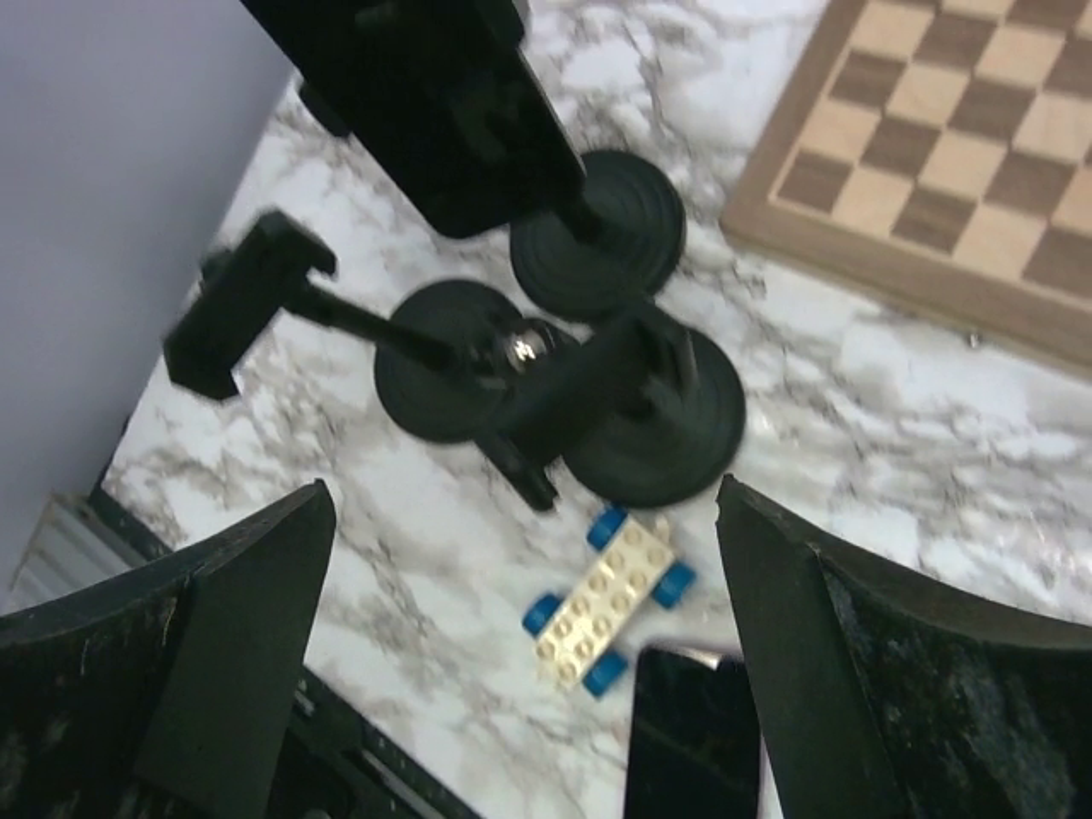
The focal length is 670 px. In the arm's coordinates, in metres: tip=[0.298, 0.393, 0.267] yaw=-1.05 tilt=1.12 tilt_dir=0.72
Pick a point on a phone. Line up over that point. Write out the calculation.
Phone: at (446, 103)
Going straight down, the gripper lands at: (705, 533)
Offset right in the picture ≈ -0.053 m
Offset up in the picture ≈ 0.150 m
Picture right, in the arm's axes = (cos(yaw), sin(yaw)) = (cos(-1.05), sin(-1.05)) = (0.498, -0.867)
Picture up, in the arm's axes = (-sin(yaw), cos(yaw)) = (0.867, 0.498)
Move = offset right * picture right + offset up * picture up = -0.053 * (0.498, -0.867) + 0.150 * (0.867, 0.498) = (0.104, 0.121) m
Goal = tip + move = (0.298, 0.393) + (0.104, 0.121) = (0.402, 0.514) m
Distance to move = sqrt(0.104^2 + 0.121^2) = 0.160 m
Already lined up (within 0.02 m)? 0.160 >= 0.02, so no
